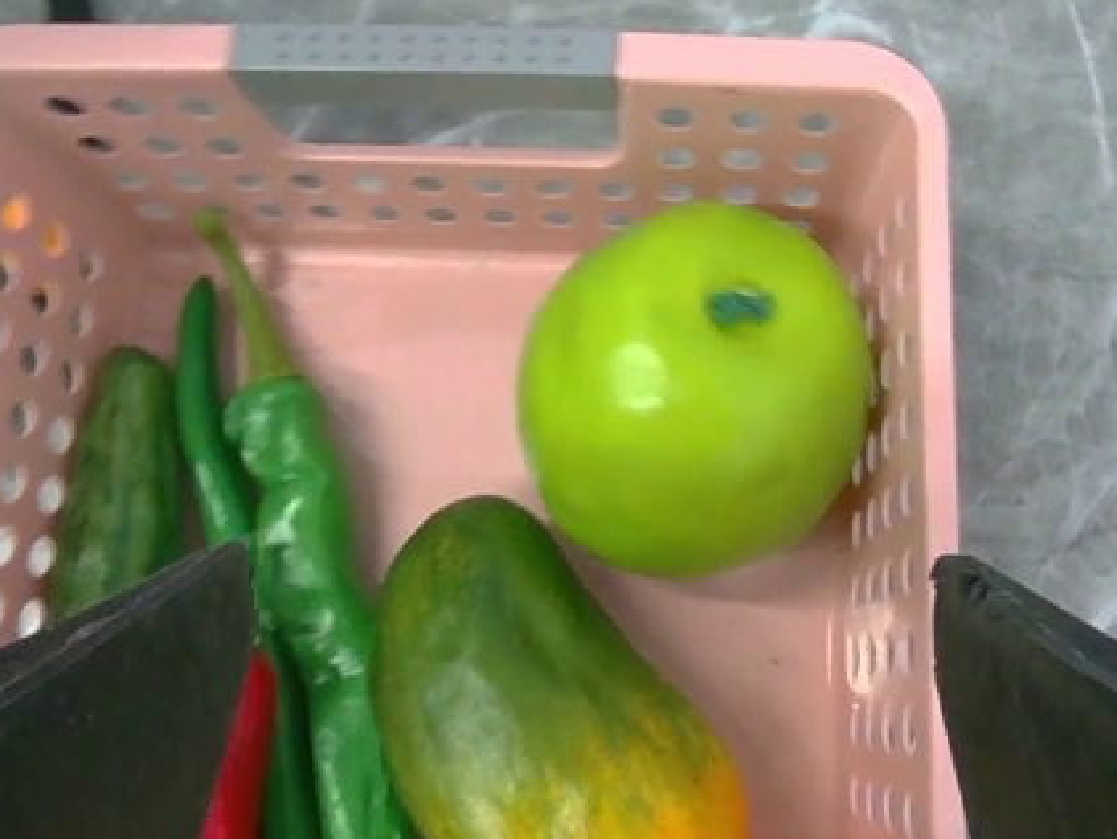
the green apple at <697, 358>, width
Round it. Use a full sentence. A gripper closing on the green apple at <697, 358> needs an opening of about 3 in.
